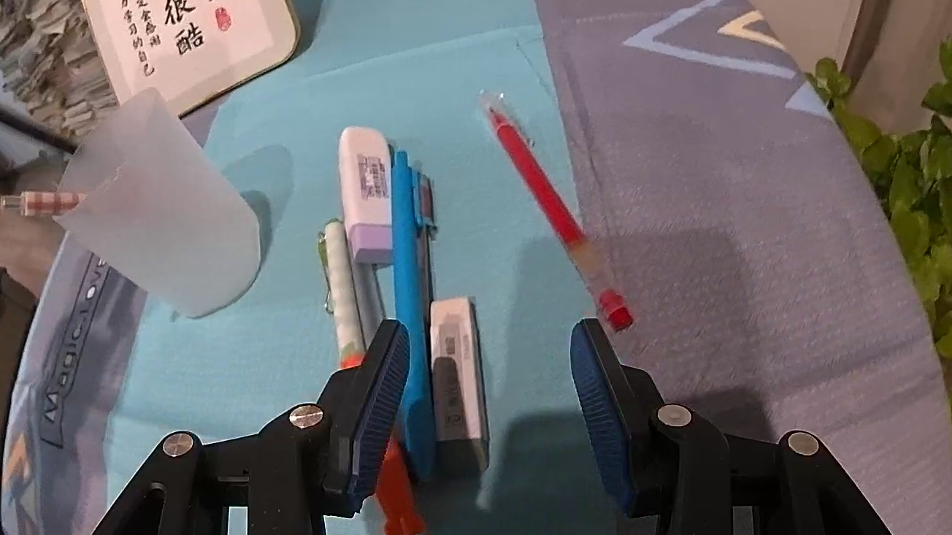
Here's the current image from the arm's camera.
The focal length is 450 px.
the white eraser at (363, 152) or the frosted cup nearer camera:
frosted cup
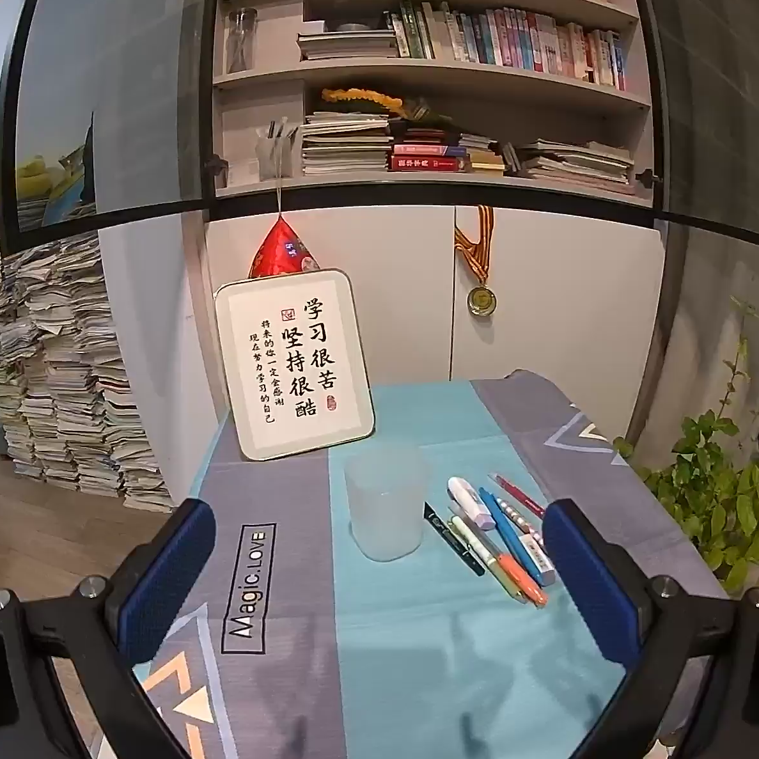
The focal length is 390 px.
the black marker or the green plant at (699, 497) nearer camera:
black marker
